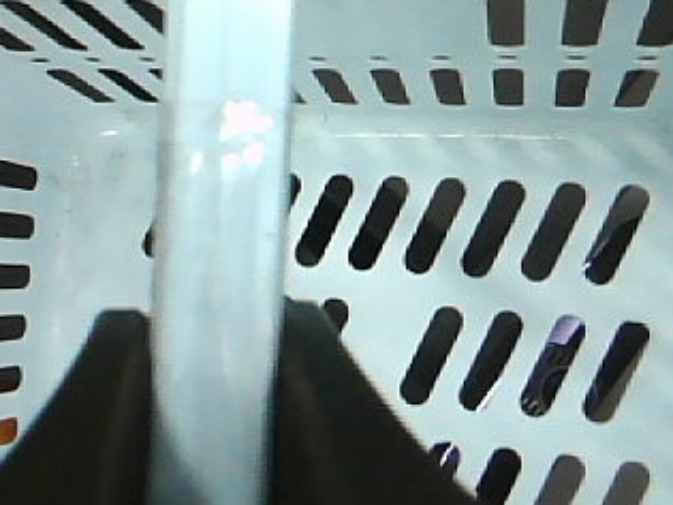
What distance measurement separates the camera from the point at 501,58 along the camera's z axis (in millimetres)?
278

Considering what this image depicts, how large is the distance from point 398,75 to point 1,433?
163mm

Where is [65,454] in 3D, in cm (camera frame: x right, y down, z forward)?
(-2.2, 1.6, 8.6)

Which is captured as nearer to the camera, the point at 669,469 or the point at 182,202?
the point at 182,202

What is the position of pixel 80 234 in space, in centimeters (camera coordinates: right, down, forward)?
(-8.8, -0.6, 36.2)

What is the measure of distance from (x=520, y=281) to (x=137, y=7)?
0.151m

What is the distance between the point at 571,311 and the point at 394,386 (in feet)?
0.194

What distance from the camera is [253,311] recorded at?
10.6cm

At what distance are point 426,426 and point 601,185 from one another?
9.2 centimetres

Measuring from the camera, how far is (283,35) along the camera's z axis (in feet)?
0.355

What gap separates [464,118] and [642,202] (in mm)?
58

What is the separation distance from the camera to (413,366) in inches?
13.79

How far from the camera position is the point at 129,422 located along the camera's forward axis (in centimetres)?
9.3

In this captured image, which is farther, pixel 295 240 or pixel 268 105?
pixel 295 240

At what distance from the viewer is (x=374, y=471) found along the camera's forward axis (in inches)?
3.45

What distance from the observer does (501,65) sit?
0.282 m

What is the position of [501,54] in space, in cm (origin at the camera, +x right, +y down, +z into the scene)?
(4.2, -5.1, 27.4)

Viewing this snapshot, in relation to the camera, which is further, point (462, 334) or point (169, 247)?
point (462, 334)

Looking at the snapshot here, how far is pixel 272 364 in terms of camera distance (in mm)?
106

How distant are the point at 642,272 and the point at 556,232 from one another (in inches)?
1.08

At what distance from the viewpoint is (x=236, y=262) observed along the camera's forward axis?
4.17 inches
